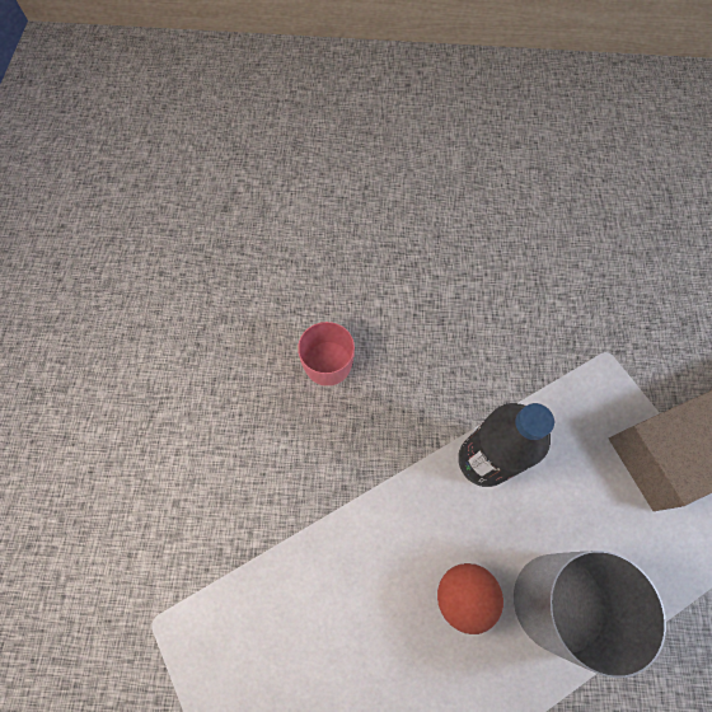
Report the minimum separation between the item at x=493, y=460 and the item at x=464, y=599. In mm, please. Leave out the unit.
88
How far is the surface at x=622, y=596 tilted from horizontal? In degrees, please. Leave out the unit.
89
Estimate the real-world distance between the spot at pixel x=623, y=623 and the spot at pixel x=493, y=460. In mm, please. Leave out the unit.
214
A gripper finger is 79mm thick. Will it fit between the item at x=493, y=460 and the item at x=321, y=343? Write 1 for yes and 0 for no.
1
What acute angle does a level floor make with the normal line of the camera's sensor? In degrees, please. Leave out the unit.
68
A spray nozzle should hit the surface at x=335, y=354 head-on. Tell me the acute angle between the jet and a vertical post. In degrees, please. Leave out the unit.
0
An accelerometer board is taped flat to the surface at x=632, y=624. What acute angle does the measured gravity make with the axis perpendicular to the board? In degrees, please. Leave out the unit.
90
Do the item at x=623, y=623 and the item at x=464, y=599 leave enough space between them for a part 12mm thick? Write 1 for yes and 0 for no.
1
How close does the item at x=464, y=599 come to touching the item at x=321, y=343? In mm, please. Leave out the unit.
245
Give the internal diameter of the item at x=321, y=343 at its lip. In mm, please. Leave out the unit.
64
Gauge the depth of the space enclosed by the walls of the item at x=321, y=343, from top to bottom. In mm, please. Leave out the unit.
51
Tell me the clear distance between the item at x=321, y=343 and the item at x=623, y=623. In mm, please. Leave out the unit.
294
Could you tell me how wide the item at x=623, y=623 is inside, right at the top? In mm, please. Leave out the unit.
98
